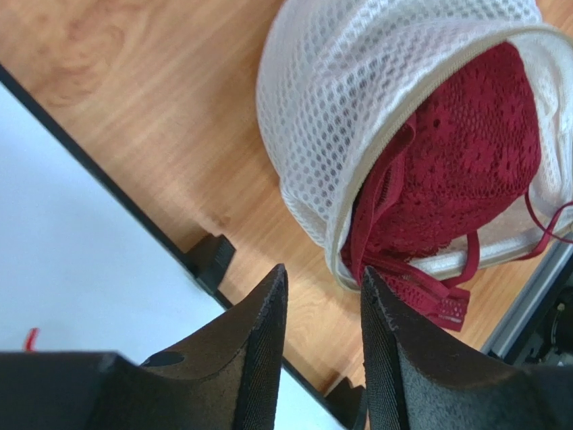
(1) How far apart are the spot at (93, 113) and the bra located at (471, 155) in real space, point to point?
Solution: 6.9 inches
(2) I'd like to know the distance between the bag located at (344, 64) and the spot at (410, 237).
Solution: 3.6 inches
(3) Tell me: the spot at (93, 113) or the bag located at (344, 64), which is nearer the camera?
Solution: the bag located at (344, 64)
